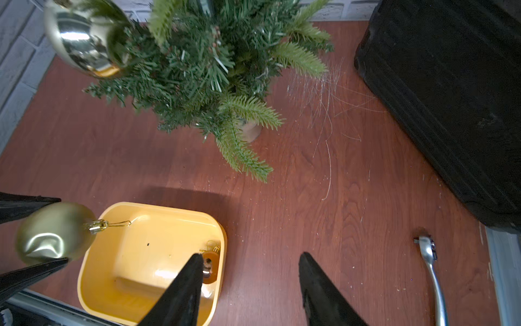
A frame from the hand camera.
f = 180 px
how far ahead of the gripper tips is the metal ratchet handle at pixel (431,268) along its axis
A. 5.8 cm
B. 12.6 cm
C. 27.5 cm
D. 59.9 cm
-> B
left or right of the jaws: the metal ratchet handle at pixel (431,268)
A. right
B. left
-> A
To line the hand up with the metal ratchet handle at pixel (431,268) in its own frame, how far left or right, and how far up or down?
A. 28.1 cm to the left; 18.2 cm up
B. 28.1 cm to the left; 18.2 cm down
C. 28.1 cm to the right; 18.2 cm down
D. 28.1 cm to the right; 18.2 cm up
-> C
